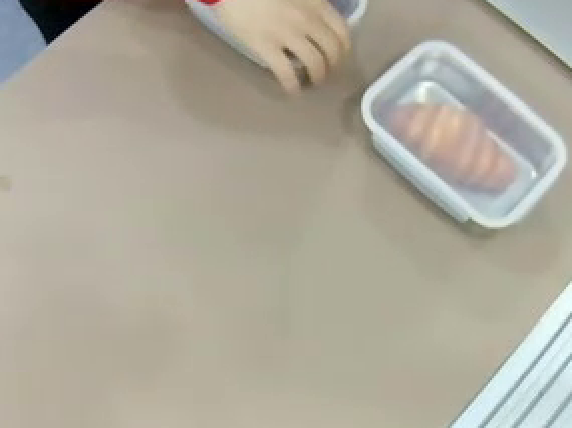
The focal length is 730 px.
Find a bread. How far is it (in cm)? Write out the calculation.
Location: (446, 135)
Edge pixels: (412, 105), (506, 186)
Apparent span = √((506 − 412)² + (186 − 105)²) = 124 px
Physical span ≈ 13.0 cm
Distance from the camera = focal length × physical span / apparent span = 730 × 13.0 / 124 = 76.5 cm
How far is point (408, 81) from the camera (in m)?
0.73
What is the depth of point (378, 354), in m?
0.69
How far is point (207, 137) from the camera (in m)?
0.75
